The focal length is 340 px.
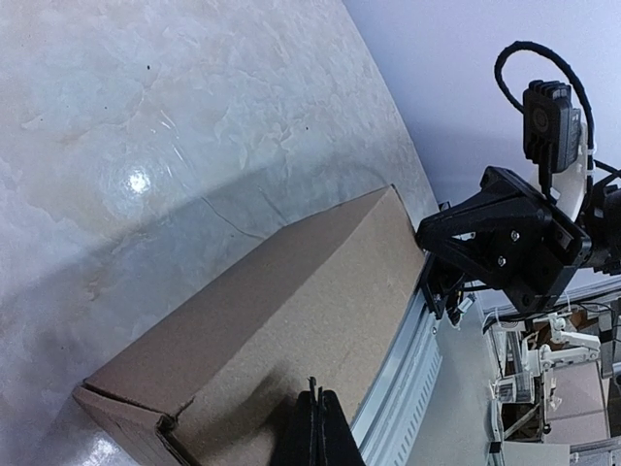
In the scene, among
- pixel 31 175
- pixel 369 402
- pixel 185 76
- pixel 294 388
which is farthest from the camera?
pixel 369 402

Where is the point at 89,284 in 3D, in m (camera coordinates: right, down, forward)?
(-0.101, 0.023, 0.134)

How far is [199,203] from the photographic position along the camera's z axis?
0.647 feet

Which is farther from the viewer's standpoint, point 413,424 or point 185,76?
point 413,424

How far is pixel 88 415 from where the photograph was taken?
11.2 cm

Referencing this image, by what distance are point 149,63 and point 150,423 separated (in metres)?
0.207

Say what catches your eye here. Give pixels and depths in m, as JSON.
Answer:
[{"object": "paper box", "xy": [282, 311], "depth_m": 0.102}]

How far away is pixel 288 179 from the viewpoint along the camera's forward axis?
0.894 ft

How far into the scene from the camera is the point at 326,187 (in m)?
0.314

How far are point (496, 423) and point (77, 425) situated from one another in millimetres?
778

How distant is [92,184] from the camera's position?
14.5 centimetres

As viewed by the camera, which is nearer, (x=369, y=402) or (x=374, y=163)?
(x=369, y=402)

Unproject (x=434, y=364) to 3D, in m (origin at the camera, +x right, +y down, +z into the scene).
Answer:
(0.162, 0.172, 0.410)

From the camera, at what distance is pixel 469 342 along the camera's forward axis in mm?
576

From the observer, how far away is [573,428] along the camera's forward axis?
2.647 meters

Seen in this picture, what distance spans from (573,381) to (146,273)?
479.3 cm

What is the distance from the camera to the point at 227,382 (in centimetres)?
7.9

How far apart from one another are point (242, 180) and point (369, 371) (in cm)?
15.6
